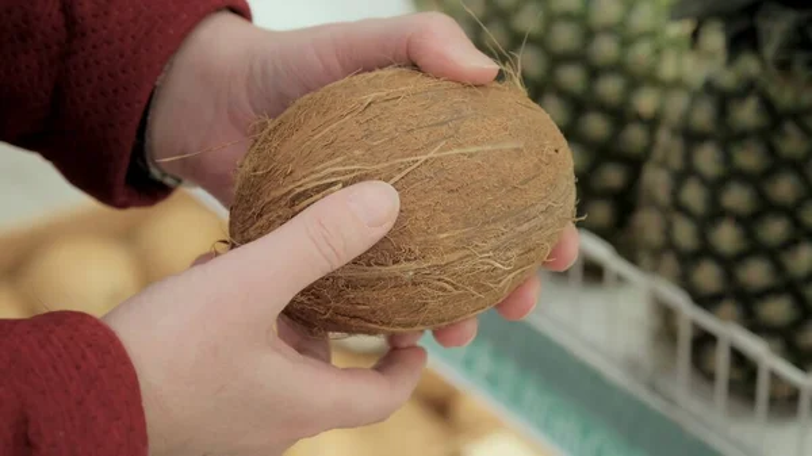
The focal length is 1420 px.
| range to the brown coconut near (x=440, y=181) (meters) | 0.513 |
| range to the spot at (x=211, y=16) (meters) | 0.629 |
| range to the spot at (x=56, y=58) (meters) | 0.616 |
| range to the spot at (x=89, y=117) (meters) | 0.621 |
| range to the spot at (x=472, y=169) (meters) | 0.518 |
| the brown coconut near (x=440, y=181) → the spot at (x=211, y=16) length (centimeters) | 17.1 |
